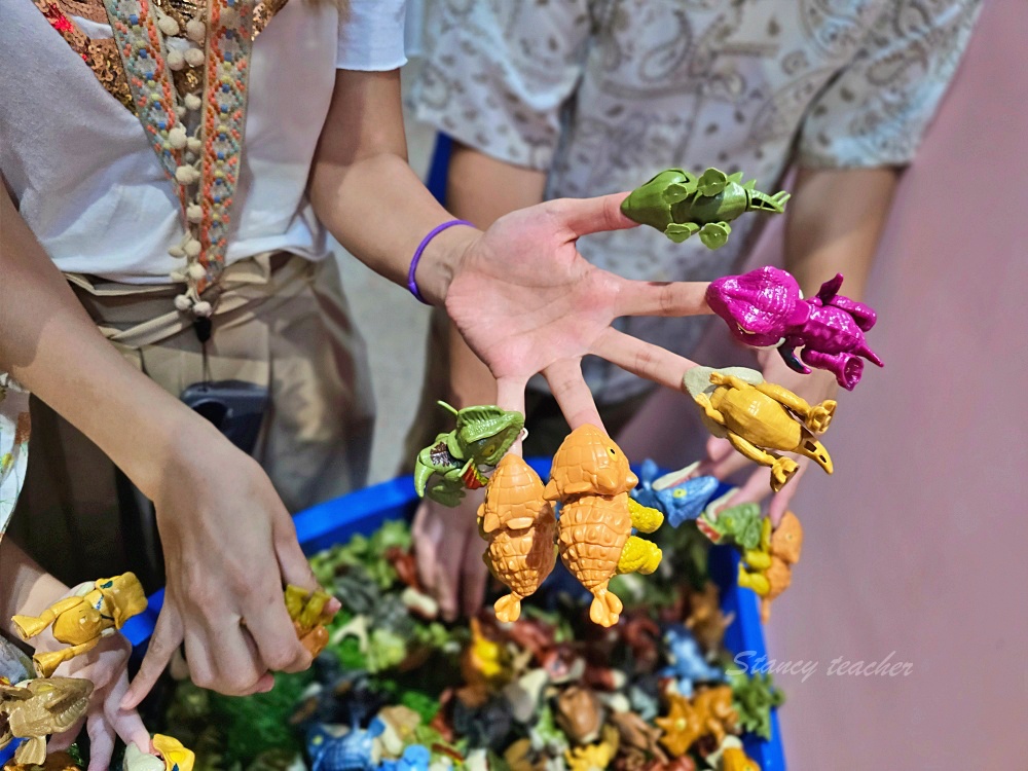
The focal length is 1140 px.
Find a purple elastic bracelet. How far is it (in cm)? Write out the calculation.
Pixel: (421, 251)
Edge pixels: (408, 288), (450, 220)
Size in the image = √((450 − 408)² + (288 − 220)²) = 80 px
True size ≈ 4.8 cm
Distance = focal length × true size ÷ size in the image = 1140 × 4.8 ÷ 80 = 68.4 cm
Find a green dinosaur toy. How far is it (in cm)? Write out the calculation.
Pixel: (697, 204)
Edge pixels: (621, 206), (787, 199)
Size in the image = √((787 − 621)² + (206 − 199)²) = 166 px
True size ≈ 7.9 cm
Distance = focal length × true size ÷ size in the image = 1140 × 7.9 ÷ 166 = 54.3 cm
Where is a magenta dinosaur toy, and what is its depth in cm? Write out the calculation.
Pixel: (797, 322)
Edge pixels: (710, 285), (883, 365)
Size in the image = √((883 − 710)² + (365 − 285)²) = 191 px
True size ≈ 9.2 cm
Distance = focal length × true size ÷ size in the image = 1140 × 9.2 ÷ 191 = 54.9 cm
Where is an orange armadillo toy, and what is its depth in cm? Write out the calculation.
Pixel: (600, 517)
Edge pixels: (582, 427), (617, 622)
Size in the image = √((617 − 582)² + (622 − 427)²) = 198 px
True size ≈ 9.1 cm
Distance = focal length × true size ÷ size in the image = 1140 × 9.1 ÷ 198 = 52.4 cm
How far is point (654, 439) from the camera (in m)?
1.015
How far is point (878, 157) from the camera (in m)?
0.882
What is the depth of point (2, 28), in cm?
55.5
